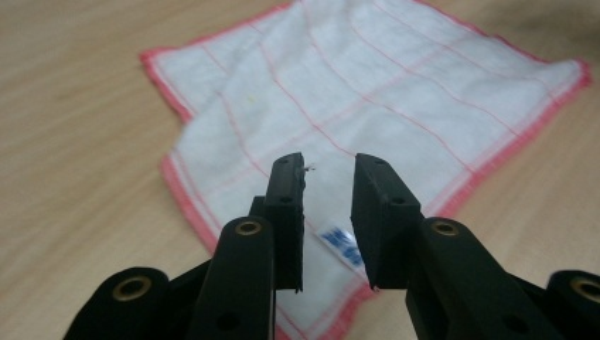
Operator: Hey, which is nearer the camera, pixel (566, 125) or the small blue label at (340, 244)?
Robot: small blue label at (340, 244)
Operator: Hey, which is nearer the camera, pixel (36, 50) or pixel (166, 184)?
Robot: pixel (166, 184)
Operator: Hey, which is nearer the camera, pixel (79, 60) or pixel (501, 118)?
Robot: pixel (501, 118)
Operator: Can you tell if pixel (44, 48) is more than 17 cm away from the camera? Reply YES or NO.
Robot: YES.
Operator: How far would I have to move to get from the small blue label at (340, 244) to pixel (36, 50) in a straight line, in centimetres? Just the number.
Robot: 28.8
